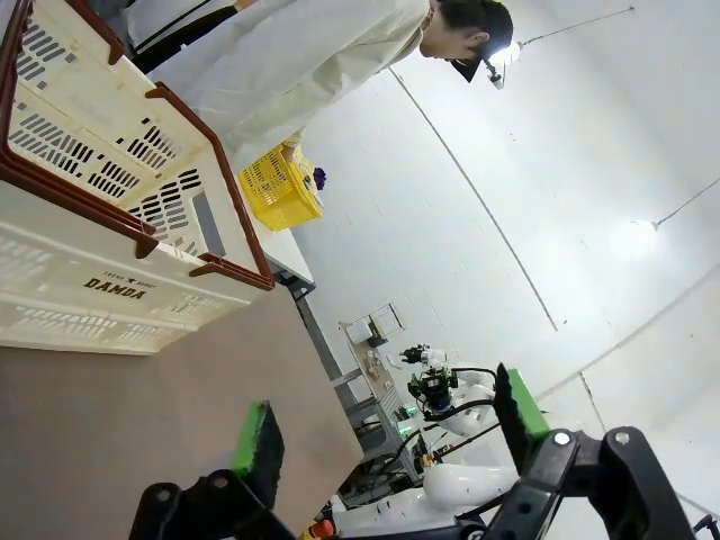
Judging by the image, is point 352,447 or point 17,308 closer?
point 17,308

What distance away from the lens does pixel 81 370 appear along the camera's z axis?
359 millimetres

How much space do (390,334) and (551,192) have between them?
2.112 metres

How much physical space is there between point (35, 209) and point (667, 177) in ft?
15.078

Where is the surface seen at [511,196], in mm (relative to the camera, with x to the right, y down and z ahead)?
(1460, -773, 3729)

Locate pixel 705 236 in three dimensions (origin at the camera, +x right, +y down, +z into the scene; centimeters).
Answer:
(347.6, -39.5, 304.5)

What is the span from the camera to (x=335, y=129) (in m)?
4.363

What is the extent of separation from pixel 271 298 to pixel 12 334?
856mm

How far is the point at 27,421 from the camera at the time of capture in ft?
0.850

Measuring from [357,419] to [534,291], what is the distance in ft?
6.780

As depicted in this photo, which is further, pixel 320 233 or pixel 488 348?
pixel 320 233

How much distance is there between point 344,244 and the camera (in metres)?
4.207

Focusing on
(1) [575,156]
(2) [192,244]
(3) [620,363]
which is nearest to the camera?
(2) [192,244]

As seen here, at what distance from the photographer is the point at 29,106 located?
312mm

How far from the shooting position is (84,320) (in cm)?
31.1

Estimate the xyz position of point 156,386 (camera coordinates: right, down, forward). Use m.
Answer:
(-0.266, 0.144, 0.475)

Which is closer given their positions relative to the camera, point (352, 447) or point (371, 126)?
point (352, 447)

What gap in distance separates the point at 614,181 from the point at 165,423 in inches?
165.11

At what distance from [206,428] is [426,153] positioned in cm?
390.3

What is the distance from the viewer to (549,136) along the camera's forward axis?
3650mm

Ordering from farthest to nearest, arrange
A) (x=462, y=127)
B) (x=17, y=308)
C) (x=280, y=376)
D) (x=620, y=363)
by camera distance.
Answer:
1. (x=462, y=127)
2. (x=620, y=363)
3. (x=280, y=376)
4. (x=17, y=308)

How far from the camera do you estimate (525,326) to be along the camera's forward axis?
3573 mm

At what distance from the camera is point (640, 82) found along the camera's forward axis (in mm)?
3349
